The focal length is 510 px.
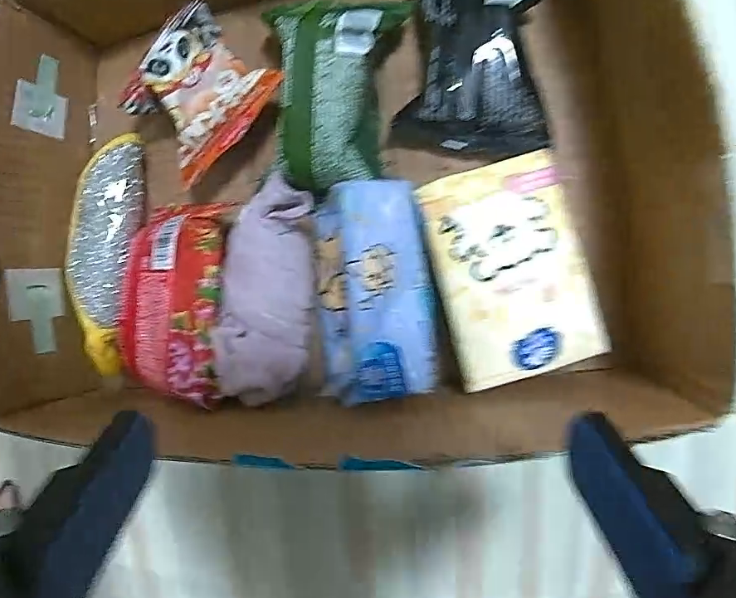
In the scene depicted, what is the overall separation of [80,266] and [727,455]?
391mm

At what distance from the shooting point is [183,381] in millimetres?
229

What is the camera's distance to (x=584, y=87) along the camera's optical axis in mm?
239

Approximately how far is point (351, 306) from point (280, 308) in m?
0.050

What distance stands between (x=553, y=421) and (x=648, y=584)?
0.104m

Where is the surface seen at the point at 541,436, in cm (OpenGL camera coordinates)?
(5.8, -4.7, -16.2)

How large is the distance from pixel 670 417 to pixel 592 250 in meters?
0.115

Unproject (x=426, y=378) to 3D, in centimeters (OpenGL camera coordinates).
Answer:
(2.5, -3.3, -21.2)

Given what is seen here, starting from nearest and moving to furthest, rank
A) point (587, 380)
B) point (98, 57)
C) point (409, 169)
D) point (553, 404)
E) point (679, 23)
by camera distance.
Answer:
1. point (679, 23)
2. point (553, 404)
3. point (587, 380)
4. point (409, 169)
5. point (98, 57)

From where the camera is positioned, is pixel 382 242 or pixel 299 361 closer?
pixel 382 242

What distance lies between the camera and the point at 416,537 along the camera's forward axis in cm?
27.1

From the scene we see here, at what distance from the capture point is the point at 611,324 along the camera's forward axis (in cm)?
24.3

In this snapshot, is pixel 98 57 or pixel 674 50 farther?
pixel 98 57

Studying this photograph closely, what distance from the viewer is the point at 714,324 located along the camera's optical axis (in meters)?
0.152

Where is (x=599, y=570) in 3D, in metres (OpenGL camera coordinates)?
(0.137, -0.162, -0.250)

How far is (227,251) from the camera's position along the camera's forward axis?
244 mm

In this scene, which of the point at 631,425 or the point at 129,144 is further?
the point at 129,144

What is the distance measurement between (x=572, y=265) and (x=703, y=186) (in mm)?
66

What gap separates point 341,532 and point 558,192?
8.63 inches

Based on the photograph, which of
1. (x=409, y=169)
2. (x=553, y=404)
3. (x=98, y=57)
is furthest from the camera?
(x=98, y=57)

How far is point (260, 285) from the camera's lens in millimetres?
241

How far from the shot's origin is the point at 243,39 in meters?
0.278

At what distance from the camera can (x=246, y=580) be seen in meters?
0.292
